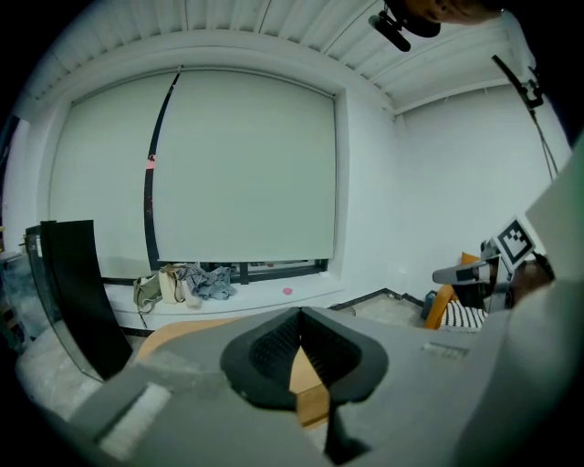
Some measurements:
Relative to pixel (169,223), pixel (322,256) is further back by 0.5 meters.
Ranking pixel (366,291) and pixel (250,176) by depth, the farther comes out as pixel (366,291).
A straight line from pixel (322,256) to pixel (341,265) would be 0.2 meters long.
